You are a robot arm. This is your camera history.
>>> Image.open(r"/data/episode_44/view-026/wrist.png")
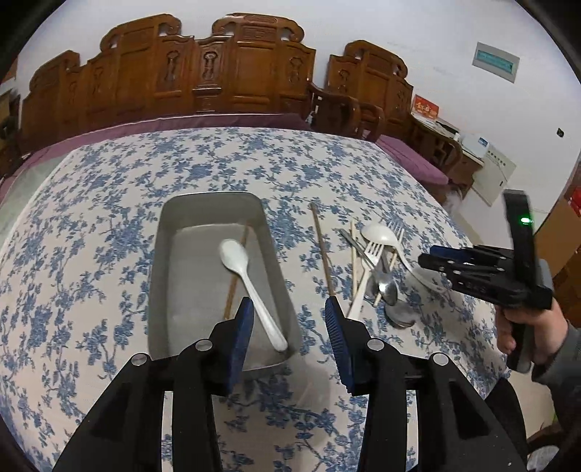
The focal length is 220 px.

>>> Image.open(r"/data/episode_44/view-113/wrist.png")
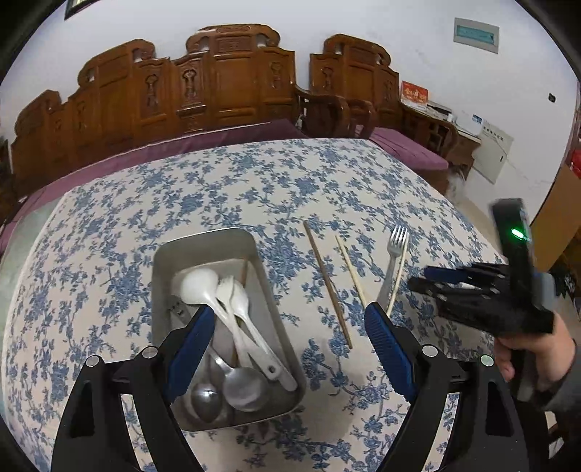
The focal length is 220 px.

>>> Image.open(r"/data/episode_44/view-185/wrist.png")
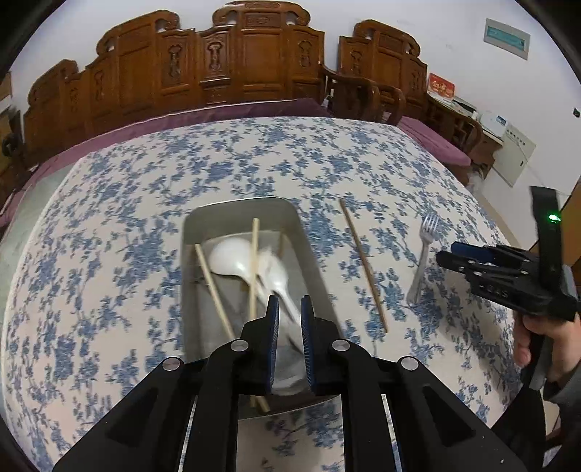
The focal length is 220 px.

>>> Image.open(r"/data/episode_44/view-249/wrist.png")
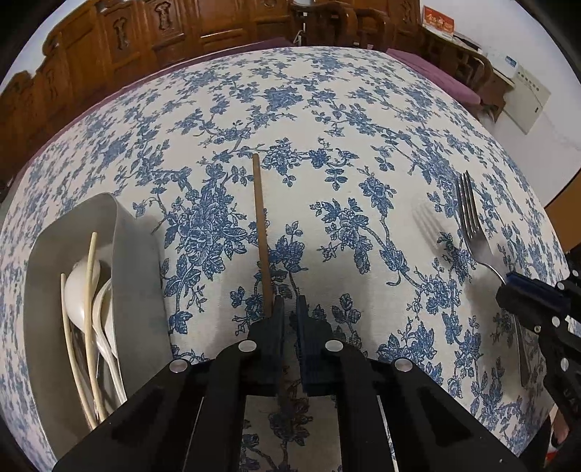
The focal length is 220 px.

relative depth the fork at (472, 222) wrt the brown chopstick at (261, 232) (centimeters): -5.3
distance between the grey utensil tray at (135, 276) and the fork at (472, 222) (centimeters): 19.7
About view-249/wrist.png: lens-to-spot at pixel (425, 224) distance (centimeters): 15.5
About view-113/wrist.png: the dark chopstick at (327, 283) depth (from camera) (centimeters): 27.9
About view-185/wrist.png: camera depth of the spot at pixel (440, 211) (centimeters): 36.1
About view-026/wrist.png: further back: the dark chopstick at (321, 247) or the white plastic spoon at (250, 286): dark chopstick
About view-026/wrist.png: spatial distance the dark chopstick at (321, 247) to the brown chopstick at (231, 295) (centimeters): 14.2
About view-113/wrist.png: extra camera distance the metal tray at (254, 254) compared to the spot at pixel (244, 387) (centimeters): 9.4
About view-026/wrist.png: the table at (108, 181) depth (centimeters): 32.6
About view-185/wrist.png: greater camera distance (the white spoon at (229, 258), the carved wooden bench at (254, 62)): carved wooden bench
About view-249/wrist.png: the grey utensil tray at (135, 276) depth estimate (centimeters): 10.2
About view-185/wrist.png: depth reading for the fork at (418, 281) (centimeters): 25.7
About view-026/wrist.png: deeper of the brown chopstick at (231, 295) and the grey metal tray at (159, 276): brown chopstick
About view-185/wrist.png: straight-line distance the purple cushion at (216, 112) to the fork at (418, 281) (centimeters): 104.5
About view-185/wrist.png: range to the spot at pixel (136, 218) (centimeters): 28.3
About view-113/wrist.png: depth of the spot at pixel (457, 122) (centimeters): 123.2
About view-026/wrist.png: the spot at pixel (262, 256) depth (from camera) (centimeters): 27.7
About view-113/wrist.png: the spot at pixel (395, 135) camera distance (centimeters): 118.0
